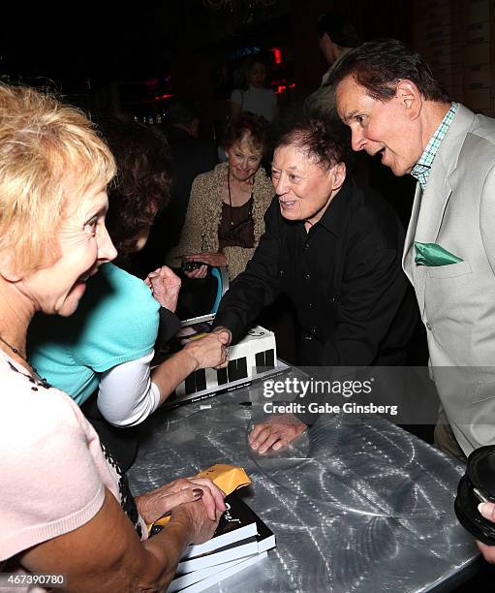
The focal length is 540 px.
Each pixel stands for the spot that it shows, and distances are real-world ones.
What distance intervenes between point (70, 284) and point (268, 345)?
109 centimetres

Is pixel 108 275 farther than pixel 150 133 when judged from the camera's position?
No

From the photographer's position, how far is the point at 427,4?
4.54 meters

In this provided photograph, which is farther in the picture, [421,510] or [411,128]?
[411,128]

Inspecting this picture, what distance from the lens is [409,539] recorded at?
1198mm

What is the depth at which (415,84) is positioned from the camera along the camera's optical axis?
1630 millimetres

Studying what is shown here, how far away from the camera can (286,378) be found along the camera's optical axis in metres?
1.89

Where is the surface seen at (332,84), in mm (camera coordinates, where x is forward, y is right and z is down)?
(1963, 308, -764)

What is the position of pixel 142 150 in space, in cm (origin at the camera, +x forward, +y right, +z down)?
(156, -30, -42)

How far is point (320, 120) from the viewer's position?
2.08 m

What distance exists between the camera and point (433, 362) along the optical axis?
5.58 ft

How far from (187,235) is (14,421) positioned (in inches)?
115

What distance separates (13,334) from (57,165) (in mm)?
292

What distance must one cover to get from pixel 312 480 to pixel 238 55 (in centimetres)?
812

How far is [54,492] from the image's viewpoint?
0.75 m

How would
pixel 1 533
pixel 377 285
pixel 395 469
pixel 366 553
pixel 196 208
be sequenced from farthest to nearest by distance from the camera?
pixel 196 208 → pixel 377 285 → pixel 395 469 → pixel 366 553 → pixel 1 533

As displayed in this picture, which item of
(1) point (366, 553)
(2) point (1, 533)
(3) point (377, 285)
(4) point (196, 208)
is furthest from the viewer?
(4) point (196, 208)

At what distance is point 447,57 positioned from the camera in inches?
175

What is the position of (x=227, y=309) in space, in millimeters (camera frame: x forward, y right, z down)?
(2055, -77, 49)

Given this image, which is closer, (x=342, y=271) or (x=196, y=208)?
(x=342, y=271)

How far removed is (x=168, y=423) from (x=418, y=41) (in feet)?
14.2

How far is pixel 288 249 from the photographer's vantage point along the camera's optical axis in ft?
7.79

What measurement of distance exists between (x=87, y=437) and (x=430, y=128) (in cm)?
135
